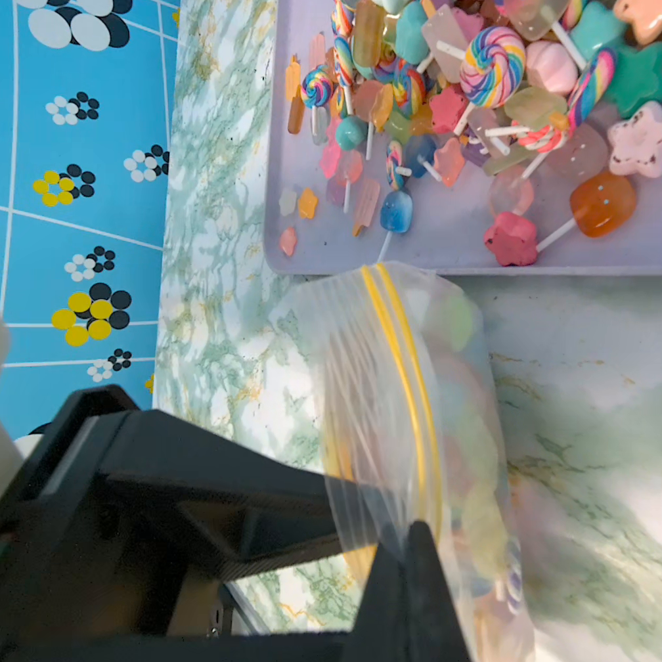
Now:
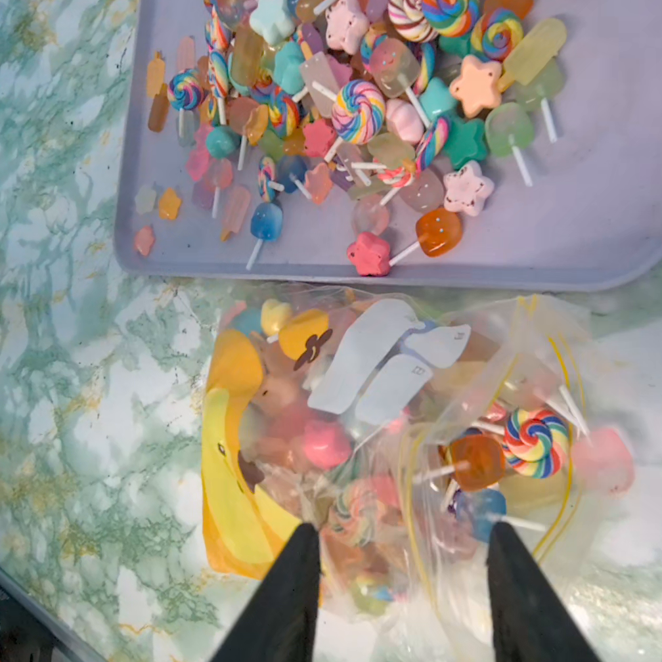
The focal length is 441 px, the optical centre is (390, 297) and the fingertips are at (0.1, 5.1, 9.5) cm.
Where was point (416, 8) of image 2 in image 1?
out of view
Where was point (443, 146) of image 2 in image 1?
[607, 88]
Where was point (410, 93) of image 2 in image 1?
[558, 29]
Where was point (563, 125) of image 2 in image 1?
out of view
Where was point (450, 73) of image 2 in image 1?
out of view
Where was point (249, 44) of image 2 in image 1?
[370, 19]
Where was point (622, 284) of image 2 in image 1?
out of view
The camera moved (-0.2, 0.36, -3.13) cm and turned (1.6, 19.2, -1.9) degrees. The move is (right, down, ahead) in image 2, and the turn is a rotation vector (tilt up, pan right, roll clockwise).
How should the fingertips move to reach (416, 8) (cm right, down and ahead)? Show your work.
Same point in image 1: out of view, so can't triangulate
Depth ≈ 20.3 cm
Right of the camera ≈ 1.1 cm
Down from the camera ≈ -12.4 cm
From the fingertips = (right, down, depth) - fingertips = (1.1, -12.4, 20.3) - (0.1, 5.1, 9.5) = (1.0, -17.5, 10.8) cm
Between the fingers? no
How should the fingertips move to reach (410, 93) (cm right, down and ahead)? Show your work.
Same point in image 1: (558, 29)
Lens distortion: small
With the camera's turn undone = (558, 29) rotated by (-1.6, -19.2, 1.9) degrees = (409, 66)
Disparity in y = 66 - 93 = -27 px
Pixels from centre = 66 - 297 = -231 px
Depth = (focal length · move down - pixels from centre · move ahead) / disparity = (441 · 0.36 - (-231) · (-3.13)) / (-27) = (158.76 - 723.03) / (-27) = -564.27 / (-27) = 20.9 cm
Right of the camera ≈ 1.0 cm
Down from the camera ≈ -9.0 cm
From the fingertips = (right, down, depth) - fingertips = (1.0, -9.0, 20.9) - (0.1, 5.1, 9.5) = (0.9, -14.1, 11.4) cm
Between the fingers? no
